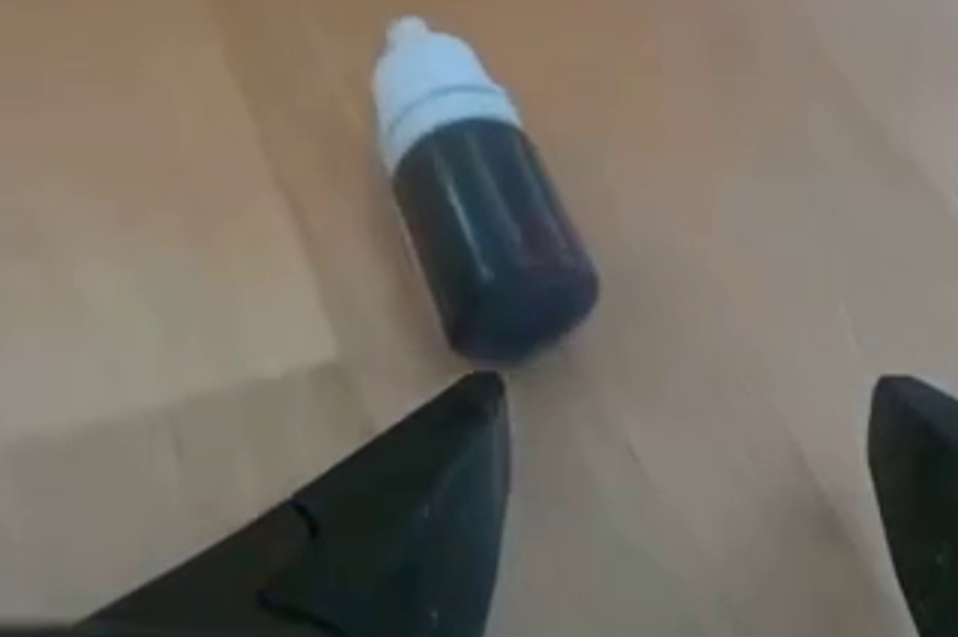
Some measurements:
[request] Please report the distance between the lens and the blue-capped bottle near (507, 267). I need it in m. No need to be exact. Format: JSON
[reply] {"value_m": 0.10}
